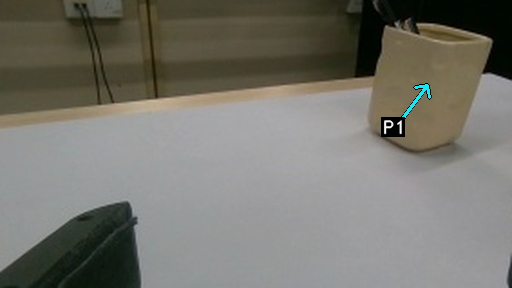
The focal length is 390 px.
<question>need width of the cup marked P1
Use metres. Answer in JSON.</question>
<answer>{"result_m": 0.094}</answer>
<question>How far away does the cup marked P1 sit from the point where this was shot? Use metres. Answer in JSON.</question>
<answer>{"result_m": 0.353}</answer>
